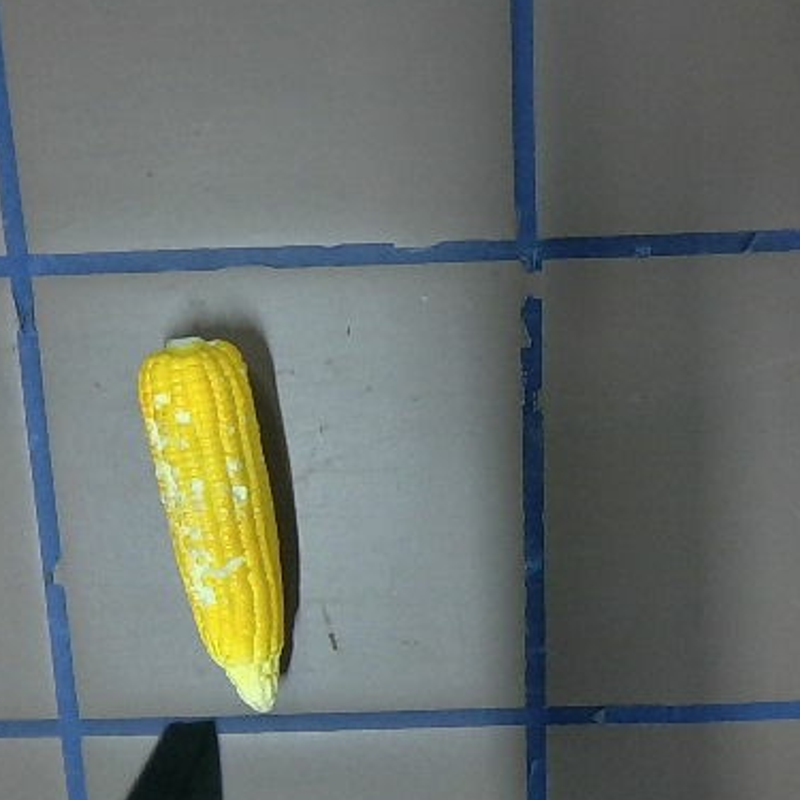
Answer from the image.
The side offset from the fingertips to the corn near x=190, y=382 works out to 121 millimeters left.
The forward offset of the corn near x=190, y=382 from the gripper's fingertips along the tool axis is 271 millimeters.
